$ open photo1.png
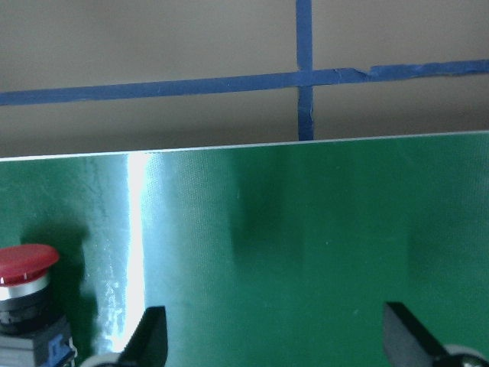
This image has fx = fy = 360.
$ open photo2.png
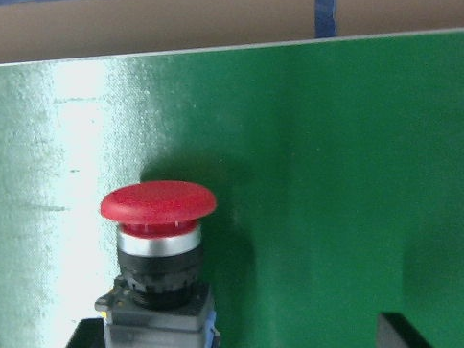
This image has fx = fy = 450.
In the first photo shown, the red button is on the left.
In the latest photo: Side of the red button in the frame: left.
